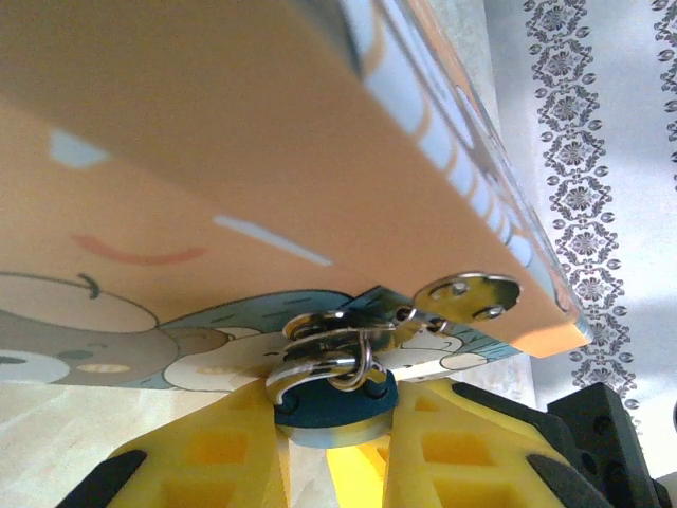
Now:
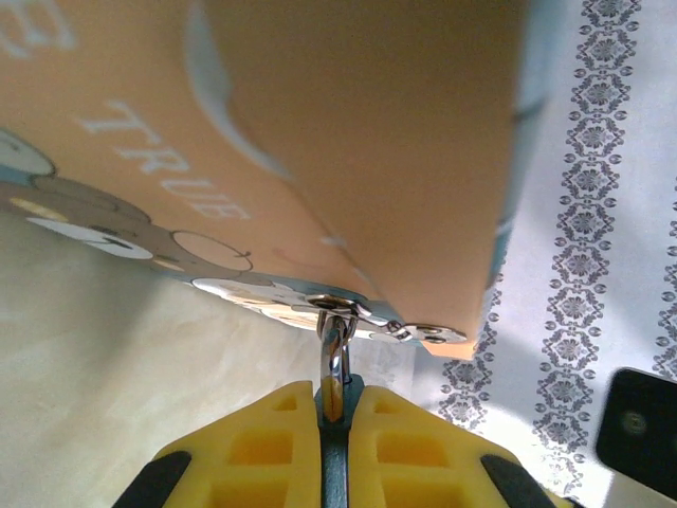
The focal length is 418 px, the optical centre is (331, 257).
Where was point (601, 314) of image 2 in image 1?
out of view
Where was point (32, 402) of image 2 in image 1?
out of view
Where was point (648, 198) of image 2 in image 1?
out of view
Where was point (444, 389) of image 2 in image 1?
hidden
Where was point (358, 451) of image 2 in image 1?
on the gripper
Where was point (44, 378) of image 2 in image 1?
out of view
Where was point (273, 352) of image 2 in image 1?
[291, 459]
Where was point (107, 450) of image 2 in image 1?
out of view
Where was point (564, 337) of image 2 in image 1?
out of view
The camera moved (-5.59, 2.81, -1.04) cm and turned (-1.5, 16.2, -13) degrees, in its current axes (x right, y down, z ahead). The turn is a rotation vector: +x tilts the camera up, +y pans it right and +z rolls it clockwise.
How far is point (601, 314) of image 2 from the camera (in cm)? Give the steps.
In image 1: out of view, so can't triangulate
Depth by eye ≈ 56.8 cm
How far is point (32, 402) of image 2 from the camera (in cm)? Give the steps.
In image 1: out of view, so can't triangulate
Depth by eye ≈ 7.5 cm
